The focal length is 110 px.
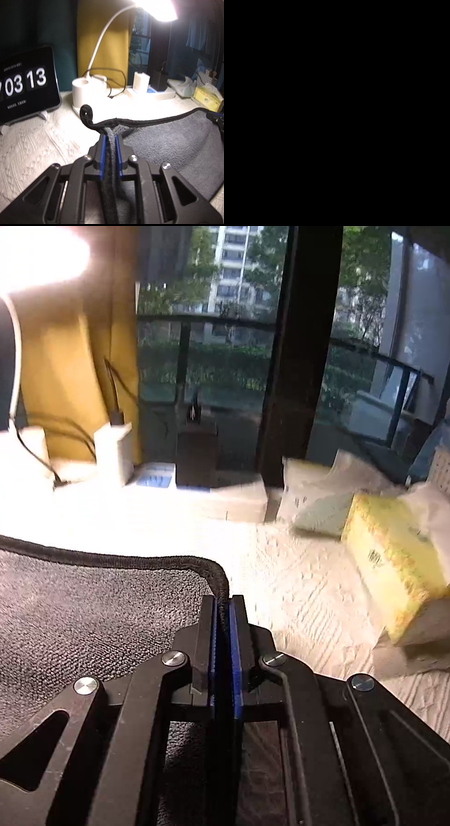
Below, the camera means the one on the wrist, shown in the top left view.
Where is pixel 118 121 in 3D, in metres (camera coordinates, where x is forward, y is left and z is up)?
(0.138, -0.008, -0.012)

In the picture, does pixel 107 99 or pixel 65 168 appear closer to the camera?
pixel 65 168

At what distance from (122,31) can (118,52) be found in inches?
2.40

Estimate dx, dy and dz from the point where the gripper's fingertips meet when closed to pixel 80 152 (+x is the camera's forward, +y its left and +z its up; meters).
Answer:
(0.034, 0.050, -0.034)

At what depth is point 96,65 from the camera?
266mm

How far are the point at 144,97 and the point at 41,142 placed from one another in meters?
0.28

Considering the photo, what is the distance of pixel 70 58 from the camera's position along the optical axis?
262 mm

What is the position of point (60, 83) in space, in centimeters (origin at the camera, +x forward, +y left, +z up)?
(30.1, 16.2, 8.9)

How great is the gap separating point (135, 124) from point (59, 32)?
29.7 centimetres

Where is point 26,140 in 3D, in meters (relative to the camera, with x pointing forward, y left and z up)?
(0.161, 0.178, -0.060)

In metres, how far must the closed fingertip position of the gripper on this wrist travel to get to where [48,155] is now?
0.12

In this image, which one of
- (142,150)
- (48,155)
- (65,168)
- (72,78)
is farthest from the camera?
(72,78)

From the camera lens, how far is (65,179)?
6.2cm

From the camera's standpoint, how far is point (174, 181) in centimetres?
5.3

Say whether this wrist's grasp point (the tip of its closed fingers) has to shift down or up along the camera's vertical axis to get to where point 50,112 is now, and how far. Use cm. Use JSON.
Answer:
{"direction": "up", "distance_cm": 3.3}

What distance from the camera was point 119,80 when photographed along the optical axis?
318mm

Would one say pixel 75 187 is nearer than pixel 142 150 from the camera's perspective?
Yes

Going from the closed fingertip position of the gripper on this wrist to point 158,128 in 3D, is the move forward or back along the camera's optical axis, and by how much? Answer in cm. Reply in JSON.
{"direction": "forward", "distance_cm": 2.5}

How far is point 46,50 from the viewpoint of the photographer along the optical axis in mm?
209

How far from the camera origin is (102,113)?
0.25m

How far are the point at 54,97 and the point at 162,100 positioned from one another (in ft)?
1.07

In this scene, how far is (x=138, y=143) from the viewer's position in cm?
12.9

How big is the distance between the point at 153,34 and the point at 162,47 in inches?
3.05

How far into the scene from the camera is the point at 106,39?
219 mm

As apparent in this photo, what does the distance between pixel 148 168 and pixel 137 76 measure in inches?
10.07

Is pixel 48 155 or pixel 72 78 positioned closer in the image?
pixel 48 155

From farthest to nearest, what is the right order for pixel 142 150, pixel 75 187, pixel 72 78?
pixel 72 78 > pixel 142 150 > pixel 75 187
